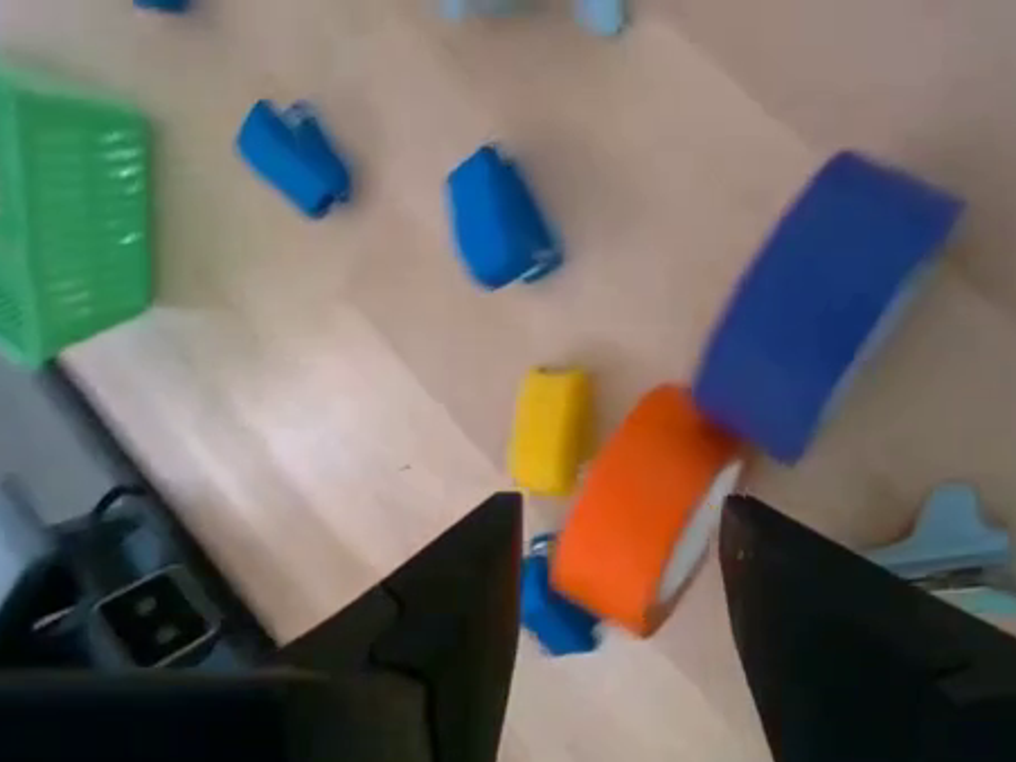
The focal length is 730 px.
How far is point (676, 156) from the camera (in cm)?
18.8
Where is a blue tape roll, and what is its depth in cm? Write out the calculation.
Position in the image: (863, 233)
Edge pixels: (731, 429), (902, 172)
Size in pixels = √((902 - 731)² + (429 - 172)²) = 309 px
True size ≈ 5.8 cm
Distance from the camera = focal length × true size / size in pixels = 730 × 5.8 / 309 = 13.7 cm
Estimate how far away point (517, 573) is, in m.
0.094
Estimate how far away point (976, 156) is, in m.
0.154
